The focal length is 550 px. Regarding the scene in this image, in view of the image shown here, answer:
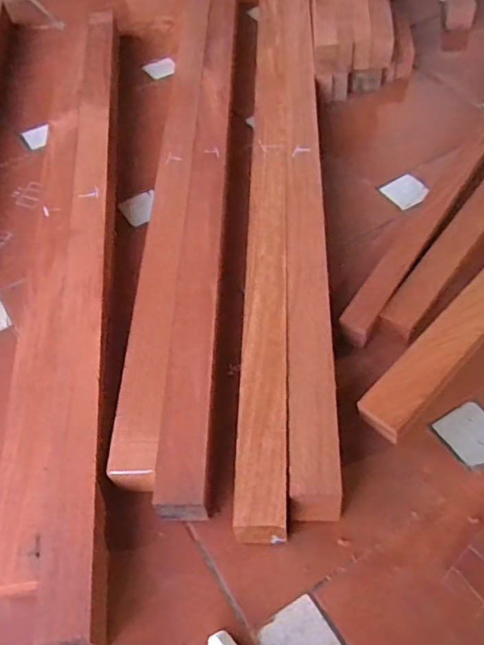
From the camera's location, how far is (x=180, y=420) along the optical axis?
0.632 metres

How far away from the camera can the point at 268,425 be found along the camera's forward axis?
61.5 centimetres

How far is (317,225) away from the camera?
80.2 cm

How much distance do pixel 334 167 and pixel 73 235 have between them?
0.465 m

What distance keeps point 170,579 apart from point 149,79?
995mm

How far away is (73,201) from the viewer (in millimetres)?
881

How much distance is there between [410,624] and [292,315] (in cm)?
37.0

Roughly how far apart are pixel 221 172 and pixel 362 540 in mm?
589

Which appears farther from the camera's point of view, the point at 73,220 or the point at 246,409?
the point at 73,220

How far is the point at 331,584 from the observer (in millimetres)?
558

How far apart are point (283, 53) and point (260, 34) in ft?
0.336

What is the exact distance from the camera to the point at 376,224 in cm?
87.6

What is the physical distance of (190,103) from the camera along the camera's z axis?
39.98 inches

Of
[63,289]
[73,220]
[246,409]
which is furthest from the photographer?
[73,220]

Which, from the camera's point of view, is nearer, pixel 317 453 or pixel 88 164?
pixel 317 453

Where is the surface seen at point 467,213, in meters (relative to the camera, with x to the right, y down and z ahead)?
(0.333, -0.160, 0.823)

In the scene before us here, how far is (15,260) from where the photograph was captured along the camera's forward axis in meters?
0.905

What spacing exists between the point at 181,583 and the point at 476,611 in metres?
0.301

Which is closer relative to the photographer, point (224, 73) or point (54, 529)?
point (54, 529)

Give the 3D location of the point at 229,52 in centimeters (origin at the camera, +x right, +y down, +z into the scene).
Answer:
(-2.3, -52.3, 111.0)

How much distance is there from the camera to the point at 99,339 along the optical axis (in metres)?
0.711

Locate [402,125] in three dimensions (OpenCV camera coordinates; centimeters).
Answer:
(29.3, -35.7, 102.4)

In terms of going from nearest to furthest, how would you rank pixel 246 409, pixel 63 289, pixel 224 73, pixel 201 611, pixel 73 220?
pixel 201 611, pixel 246 409, pixel 63 289, pixel 73 220, pixel 224 73
